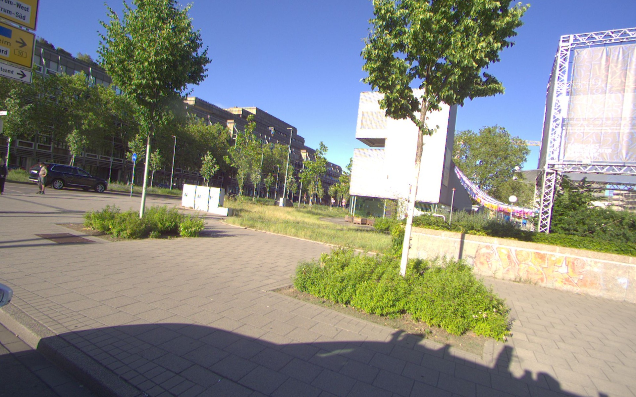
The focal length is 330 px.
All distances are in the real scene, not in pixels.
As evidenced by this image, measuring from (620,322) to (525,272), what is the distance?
7.77 ft

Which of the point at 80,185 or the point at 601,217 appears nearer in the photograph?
the point at 601,217

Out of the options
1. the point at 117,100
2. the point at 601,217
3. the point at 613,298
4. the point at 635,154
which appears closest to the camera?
the point at 613,298

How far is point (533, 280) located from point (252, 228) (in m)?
8.62

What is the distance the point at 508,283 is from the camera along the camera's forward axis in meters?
7.44

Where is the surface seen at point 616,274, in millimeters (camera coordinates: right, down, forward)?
(6201, 1354, 6826)

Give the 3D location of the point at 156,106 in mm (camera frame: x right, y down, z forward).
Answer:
(-4410, -2644, 8848)

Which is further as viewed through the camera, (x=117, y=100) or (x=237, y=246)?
(x=117, y=100)

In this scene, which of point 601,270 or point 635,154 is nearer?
point 601,270

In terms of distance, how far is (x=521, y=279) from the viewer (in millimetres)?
7651

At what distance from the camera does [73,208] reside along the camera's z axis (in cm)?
1287

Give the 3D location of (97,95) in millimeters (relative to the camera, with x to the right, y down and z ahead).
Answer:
(-36299, -17673, 53377)

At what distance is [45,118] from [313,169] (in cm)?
4056

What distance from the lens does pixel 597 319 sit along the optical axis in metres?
5.28

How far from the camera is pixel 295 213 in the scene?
1190 inches

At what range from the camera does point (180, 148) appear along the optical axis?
7425cm

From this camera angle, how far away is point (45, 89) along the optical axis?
4791 cm

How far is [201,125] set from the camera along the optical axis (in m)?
70.5

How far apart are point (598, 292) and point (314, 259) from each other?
6.13 m

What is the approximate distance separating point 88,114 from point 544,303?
5985 cm

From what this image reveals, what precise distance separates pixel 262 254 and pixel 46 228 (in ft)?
17.0

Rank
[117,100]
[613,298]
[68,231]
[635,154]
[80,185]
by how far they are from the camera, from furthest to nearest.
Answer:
[117,100]
[80,185]
[635,154]
[68,231]
[613,298]

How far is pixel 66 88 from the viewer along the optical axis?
4929cm
